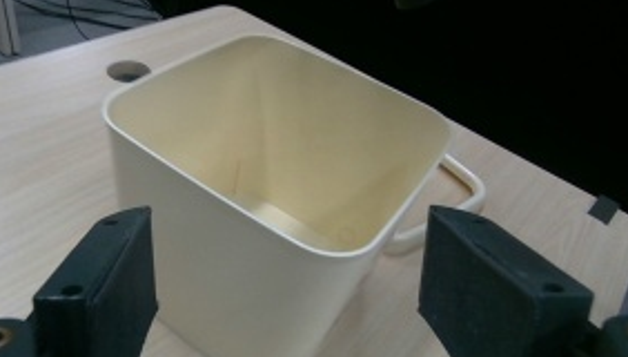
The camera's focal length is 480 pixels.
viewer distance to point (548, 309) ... 7 centimetres
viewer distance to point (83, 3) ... 199 centimetres
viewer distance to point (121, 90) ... 25 centimetres
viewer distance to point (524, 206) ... 51 centimetres
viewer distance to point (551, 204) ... 52 centimetres
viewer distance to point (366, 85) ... 32 centimetres
